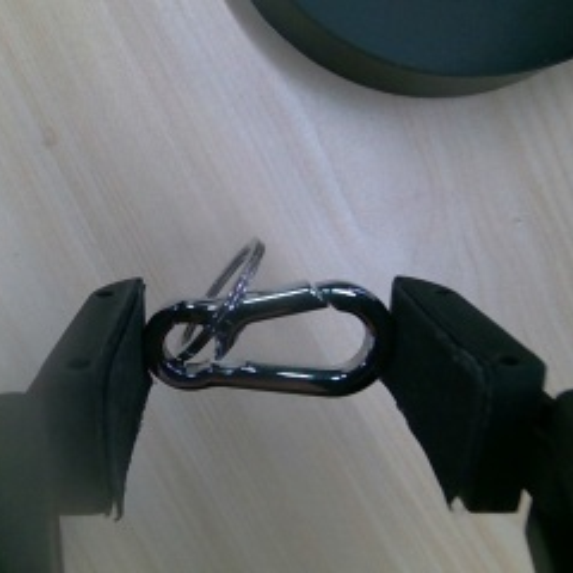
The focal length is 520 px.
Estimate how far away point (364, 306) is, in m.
0.095
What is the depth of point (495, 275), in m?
0.179
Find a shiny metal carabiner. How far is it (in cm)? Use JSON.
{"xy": [189, 376], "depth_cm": 9.7}
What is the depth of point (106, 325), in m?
0.082
